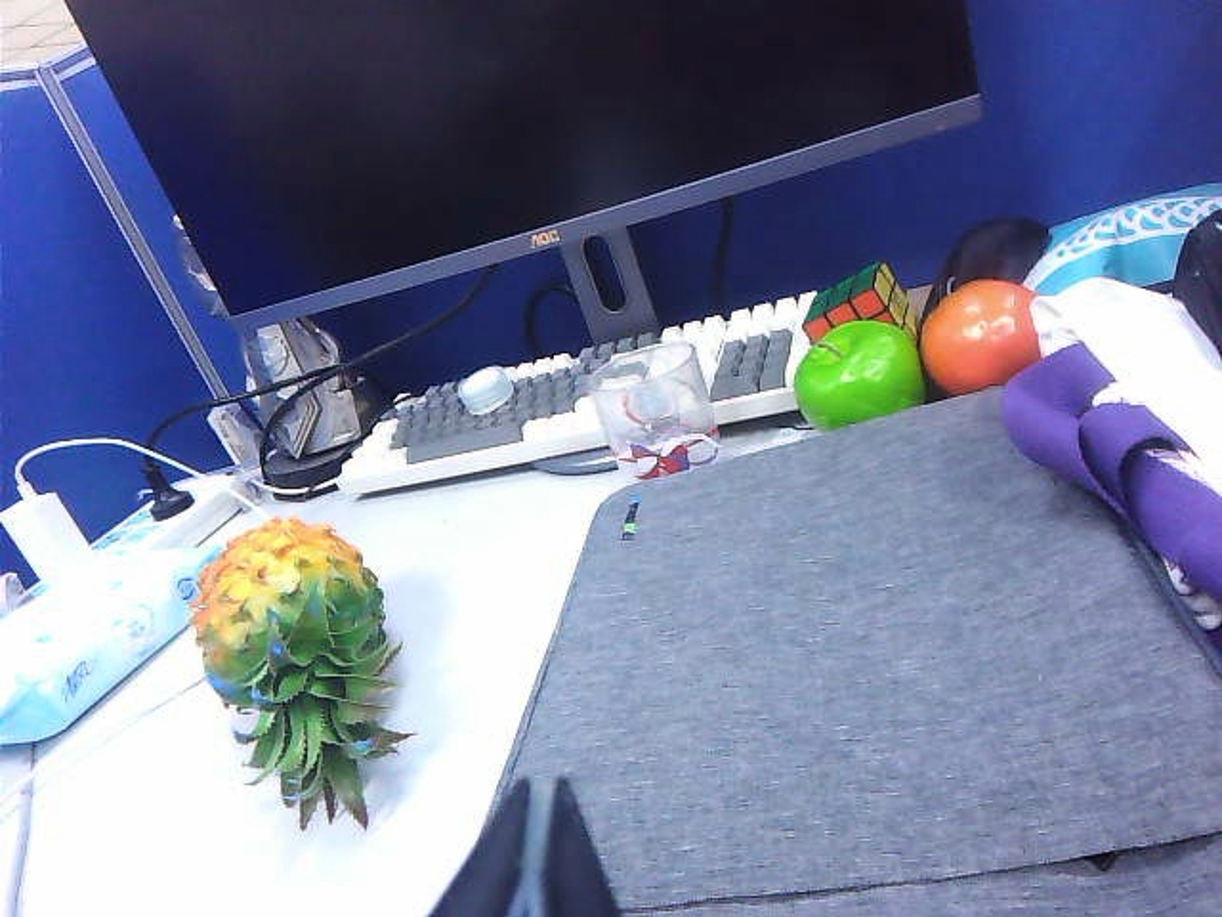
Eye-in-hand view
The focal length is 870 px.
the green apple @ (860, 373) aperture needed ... 7.6cm
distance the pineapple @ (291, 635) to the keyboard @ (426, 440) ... 34.7cm
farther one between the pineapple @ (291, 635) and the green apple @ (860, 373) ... The green apple
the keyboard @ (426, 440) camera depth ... 76.8cm
